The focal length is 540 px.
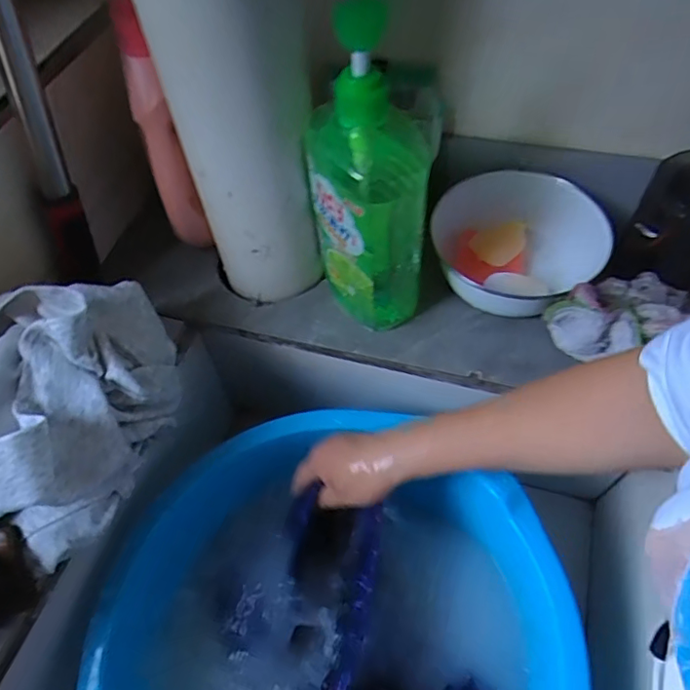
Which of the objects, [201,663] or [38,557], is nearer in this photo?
[38,557]

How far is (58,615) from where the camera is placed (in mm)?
608

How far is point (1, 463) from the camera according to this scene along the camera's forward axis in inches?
13.37

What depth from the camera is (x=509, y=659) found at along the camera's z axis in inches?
18.09

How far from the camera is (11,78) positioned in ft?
1.29

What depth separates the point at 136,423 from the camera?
42.5 cm

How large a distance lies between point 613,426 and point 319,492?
9.75 inches

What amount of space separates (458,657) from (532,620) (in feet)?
0.23

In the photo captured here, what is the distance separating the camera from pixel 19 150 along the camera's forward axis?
430 millimetres

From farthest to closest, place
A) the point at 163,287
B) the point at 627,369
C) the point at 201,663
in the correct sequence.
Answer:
the point at 163,287 → the point at 201,663 → the point at 627,369

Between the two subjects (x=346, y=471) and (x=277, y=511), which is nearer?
(x=346, y=471)

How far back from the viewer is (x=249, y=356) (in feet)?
1.90

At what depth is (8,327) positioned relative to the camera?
16.51 inches

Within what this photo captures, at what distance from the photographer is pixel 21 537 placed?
379 millimetres

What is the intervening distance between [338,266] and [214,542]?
28.1 cm

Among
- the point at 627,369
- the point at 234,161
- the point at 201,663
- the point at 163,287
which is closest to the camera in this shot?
the point at 627,369

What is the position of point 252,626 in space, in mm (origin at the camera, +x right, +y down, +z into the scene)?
(-81, 248, 483)

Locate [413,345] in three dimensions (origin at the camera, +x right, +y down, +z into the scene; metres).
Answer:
(0.064, 0.000, 0.504)

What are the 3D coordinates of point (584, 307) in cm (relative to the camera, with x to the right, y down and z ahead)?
(19.2, -3.0, 43.5)

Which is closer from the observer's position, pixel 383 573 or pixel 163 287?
pixel 383 573

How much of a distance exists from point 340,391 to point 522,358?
19.3 cm

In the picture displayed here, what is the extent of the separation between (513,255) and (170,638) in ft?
1.53

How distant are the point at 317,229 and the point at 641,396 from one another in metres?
0.29
